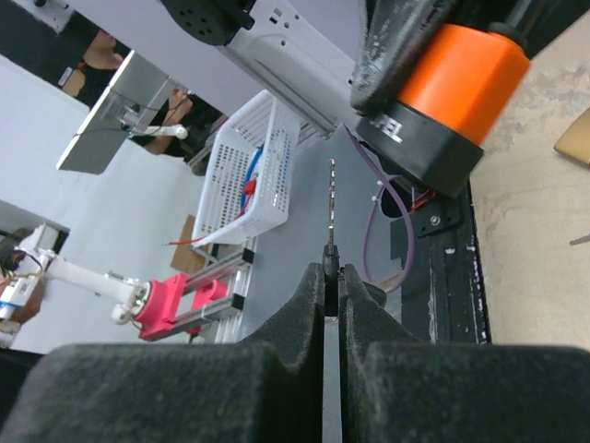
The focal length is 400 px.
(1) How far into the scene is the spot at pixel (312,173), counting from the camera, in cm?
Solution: 87.1 cm.
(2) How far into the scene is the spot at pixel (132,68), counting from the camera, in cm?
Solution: 112.9 cm.
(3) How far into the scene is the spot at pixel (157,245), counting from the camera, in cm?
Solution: 275.7 cm.
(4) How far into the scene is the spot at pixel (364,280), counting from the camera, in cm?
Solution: 59.7 cm.
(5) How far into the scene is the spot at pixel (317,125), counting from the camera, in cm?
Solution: 88.2 cm.
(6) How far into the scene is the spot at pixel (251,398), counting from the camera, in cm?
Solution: 3.3 cm.
